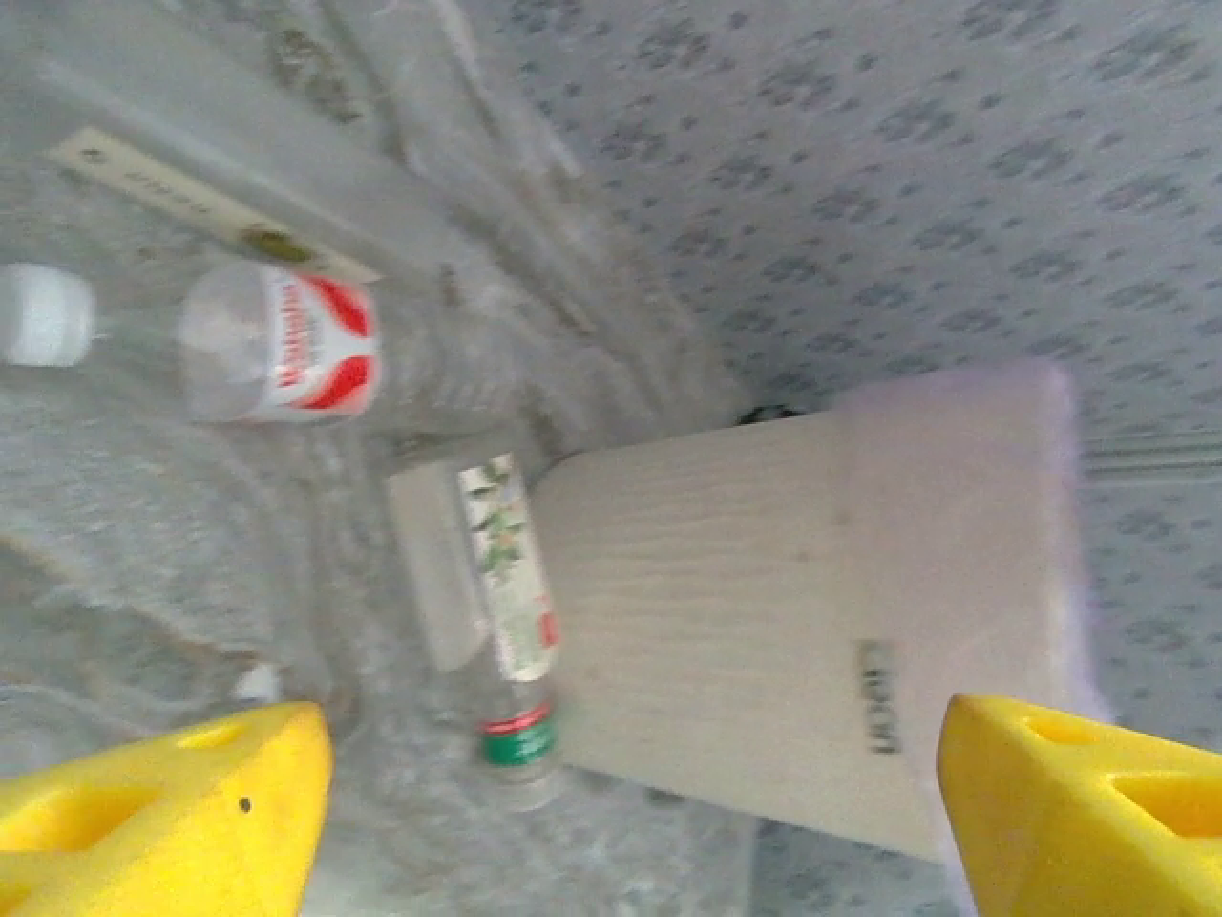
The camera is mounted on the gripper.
Can you tell me whether the bottle located at (281, 344) or the white printed label located at (493, 491) is closer to the camera?
=> The bottle.
What does the bottle located at (281, 344) measure across?
=> 5.6 centimeters.
What's the biggest dimension of the white printed label located at (493, 491)?
=> 11.6 centimeters.
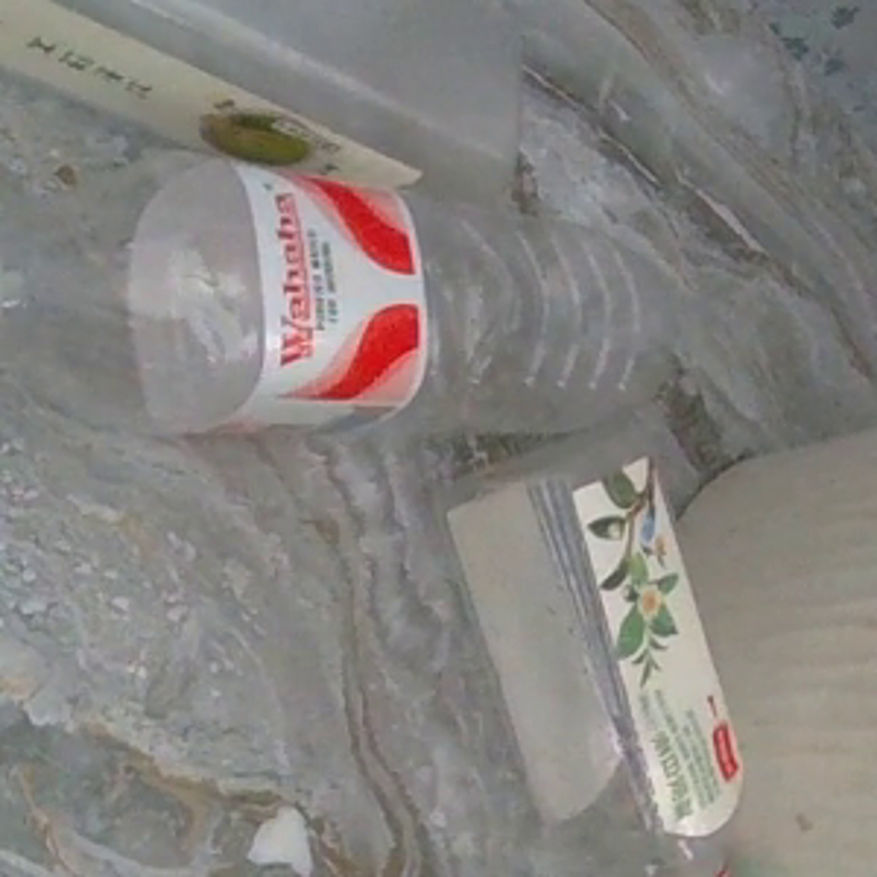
Can you tell me whether the white printed label located at (665, 665) or the bottle located at (197, 293) is closer to the camera?
=> The bottle.
